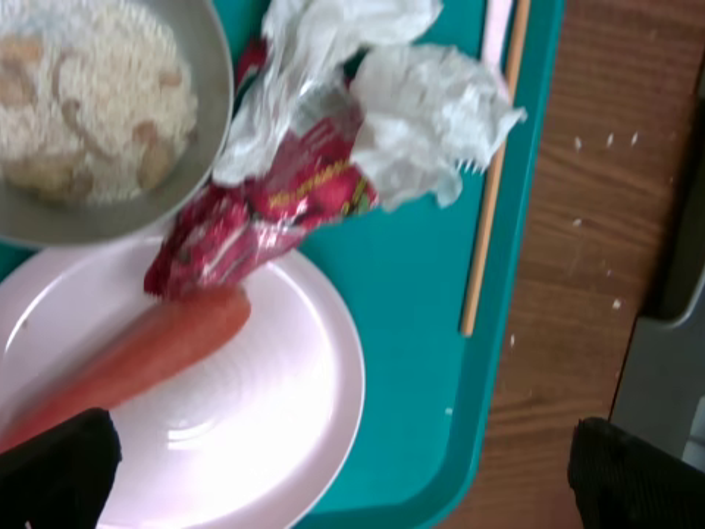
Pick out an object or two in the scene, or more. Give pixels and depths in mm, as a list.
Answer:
- white napkins (417, 103): 175 mm
- red wrapper (263, 221): 185 mm
- wooden stick (489, 193): 276 mm
- pink plate (287, 443): 263 mm
- carrot (131, 369): 205 mm

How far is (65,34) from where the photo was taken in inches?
7.52

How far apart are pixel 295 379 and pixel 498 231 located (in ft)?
0.470

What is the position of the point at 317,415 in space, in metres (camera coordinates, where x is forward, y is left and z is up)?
(0.264, 0.019, -0.083)

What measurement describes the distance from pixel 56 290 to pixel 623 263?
13.44 inches

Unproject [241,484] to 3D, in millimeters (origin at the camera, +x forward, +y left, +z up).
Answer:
(260, 61, -120)

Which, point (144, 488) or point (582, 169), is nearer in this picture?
point (144, 488)

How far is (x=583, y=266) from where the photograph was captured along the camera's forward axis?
31.9 centimetres

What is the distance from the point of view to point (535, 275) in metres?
0.307

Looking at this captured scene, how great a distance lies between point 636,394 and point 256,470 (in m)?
0.267

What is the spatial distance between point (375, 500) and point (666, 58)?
33.7 cm

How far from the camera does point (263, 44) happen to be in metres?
0.184

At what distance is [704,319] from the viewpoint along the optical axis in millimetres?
303

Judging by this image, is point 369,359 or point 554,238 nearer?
point 369,359

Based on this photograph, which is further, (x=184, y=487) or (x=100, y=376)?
(x=184, y=487)

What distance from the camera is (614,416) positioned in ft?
1.158

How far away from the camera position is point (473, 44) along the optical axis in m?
0.258

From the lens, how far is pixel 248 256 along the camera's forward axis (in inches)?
7.58
